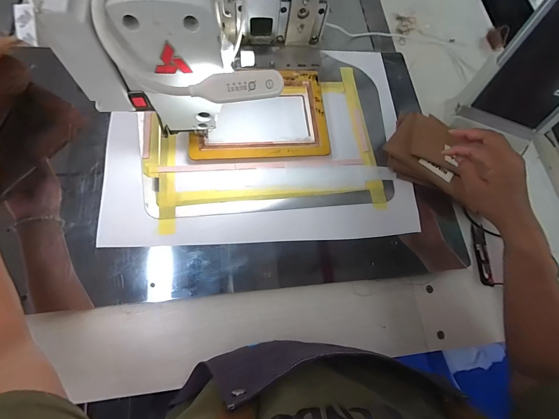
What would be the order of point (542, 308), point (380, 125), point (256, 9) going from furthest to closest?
point (380, 125)
point (256, 9)
point (542, 308)

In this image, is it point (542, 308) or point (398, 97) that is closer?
point (542, 308)

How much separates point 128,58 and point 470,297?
57.3 cm

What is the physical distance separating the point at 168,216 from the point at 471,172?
16.98 inches

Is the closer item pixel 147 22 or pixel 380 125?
pixel 147 22

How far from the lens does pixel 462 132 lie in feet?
1.375

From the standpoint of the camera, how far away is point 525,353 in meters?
0.390

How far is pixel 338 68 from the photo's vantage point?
576 millimetres

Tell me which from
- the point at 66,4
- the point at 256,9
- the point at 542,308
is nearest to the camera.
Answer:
the point at 66,4

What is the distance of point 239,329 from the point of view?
1.348ft

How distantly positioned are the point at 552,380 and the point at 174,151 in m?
0.617

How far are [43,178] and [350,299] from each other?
55.4 centimetres

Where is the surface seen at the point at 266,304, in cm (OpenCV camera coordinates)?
(-1.9, 13.9, 42.5)

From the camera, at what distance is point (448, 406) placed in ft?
0.923

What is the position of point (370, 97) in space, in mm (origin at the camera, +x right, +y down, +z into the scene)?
(175, -217, 557)

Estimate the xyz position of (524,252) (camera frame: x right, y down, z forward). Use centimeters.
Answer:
(31.0, 5.4, 36.5)

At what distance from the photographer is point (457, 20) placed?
700mm

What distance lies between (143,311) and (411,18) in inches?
32.08

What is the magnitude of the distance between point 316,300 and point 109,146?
40.3 centimetres

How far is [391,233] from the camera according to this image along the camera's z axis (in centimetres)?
46.2

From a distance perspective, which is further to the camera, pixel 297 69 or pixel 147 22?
pixel 297 69

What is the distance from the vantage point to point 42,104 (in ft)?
1.669

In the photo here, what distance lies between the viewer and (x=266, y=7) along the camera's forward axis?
47.6 cm
